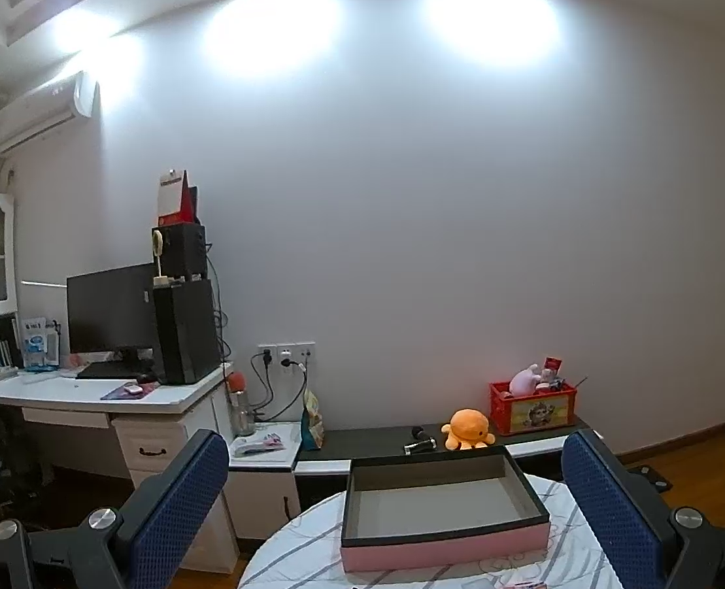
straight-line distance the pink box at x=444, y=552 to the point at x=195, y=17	2.30 meters
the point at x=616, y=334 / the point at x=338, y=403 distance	1.32 meters
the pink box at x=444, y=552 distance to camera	0.43 meters
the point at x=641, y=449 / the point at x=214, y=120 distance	2.66 meters
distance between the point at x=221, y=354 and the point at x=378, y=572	1.34 meters
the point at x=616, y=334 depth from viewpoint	1.60 meters
